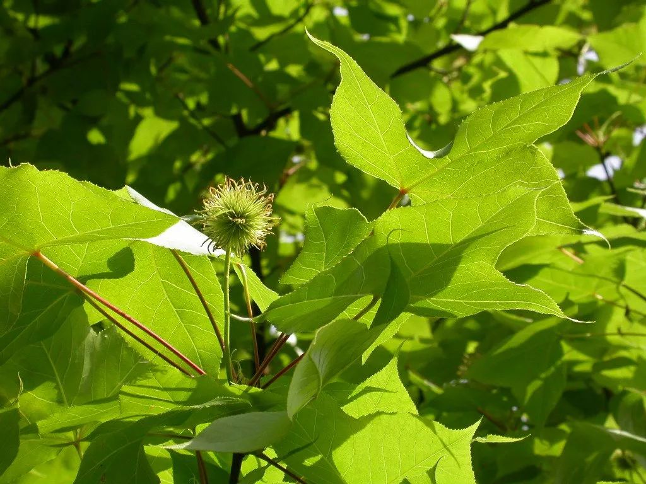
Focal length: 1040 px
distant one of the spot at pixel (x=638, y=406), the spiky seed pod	the spot at pixel (x=638, y=406)
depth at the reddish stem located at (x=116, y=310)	35.1 centimetres
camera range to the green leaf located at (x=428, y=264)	31.4 centimetres
